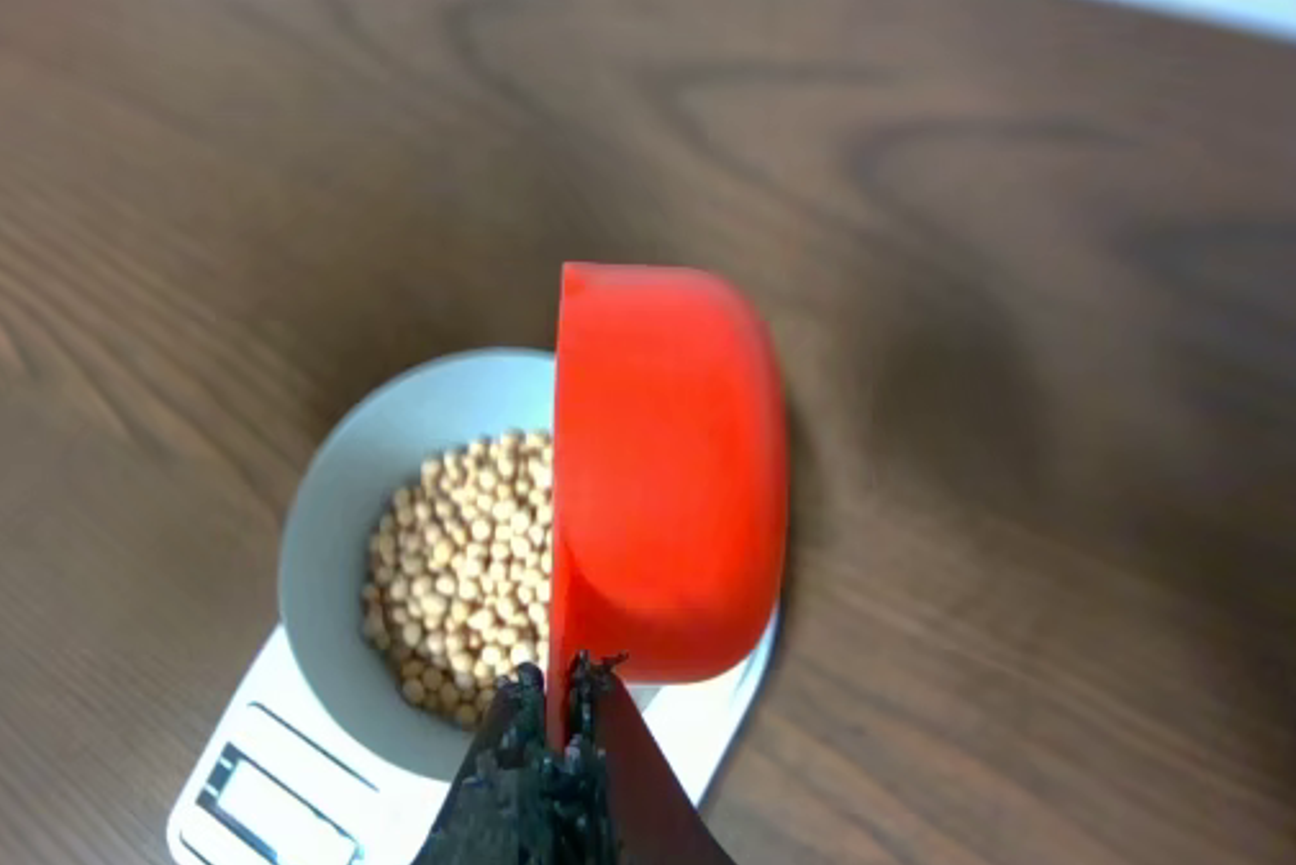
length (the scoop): 5.2 cm.
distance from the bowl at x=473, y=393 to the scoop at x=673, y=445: 16.5 cm.
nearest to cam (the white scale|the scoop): The scoop.
